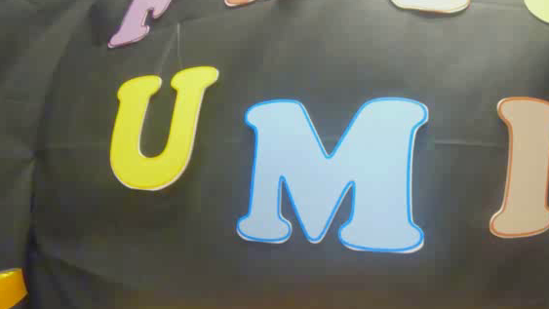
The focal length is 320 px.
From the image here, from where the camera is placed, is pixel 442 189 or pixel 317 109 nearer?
pixel 442 189

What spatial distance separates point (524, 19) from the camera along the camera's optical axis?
51.4cm

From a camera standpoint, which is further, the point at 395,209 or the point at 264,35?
the point at 264,35

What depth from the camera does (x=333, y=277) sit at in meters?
0.524

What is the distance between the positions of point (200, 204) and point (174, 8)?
2.134ft

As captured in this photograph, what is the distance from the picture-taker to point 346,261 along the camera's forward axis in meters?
0.520

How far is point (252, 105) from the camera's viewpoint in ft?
2.156

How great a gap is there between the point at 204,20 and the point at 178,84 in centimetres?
21.2

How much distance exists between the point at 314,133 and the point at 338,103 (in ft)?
0.274

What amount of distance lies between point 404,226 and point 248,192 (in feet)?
0.991

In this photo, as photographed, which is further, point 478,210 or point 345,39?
point 345,39

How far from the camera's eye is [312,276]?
1.756 feet

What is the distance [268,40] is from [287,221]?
459mm

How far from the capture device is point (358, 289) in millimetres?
508

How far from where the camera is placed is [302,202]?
559mm

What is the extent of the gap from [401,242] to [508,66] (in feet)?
1.582

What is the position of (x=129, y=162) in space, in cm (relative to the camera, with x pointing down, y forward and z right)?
(0.7, 71.4, -36.5)

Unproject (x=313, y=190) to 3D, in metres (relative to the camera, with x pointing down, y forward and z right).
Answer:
(0.074, 0.558, 0.070)

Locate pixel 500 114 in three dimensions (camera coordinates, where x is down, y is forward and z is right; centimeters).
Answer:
(-10.5, 48.4, 42.3)

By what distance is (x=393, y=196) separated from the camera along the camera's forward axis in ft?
1.675

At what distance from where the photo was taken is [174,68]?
0.753m
